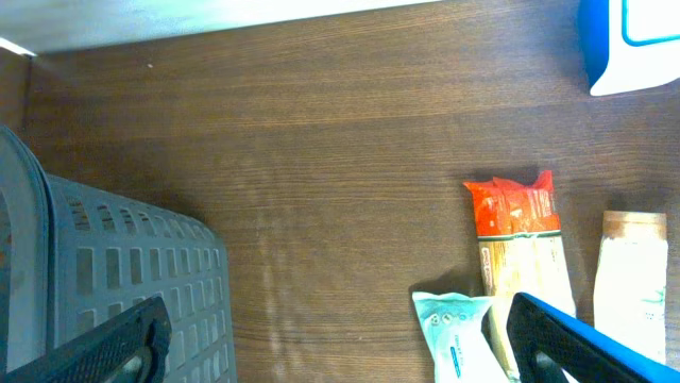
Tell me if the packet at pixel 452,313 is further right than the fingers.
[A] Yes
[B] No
[A]
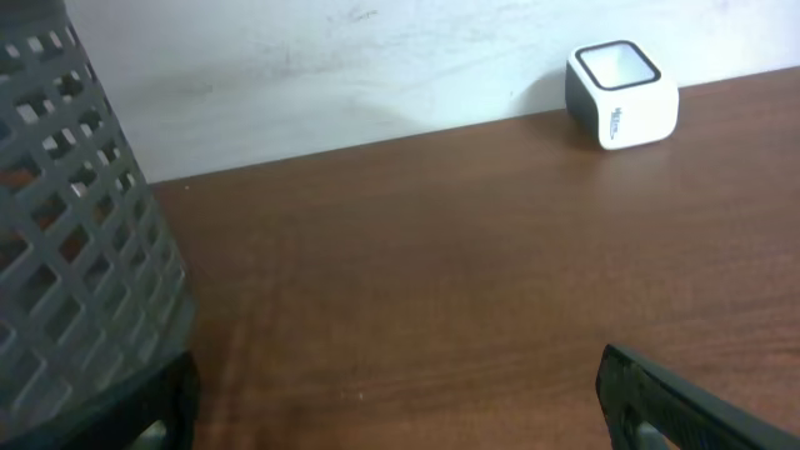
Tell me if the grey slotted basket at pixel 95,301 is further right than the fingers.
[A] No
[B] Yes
[A]
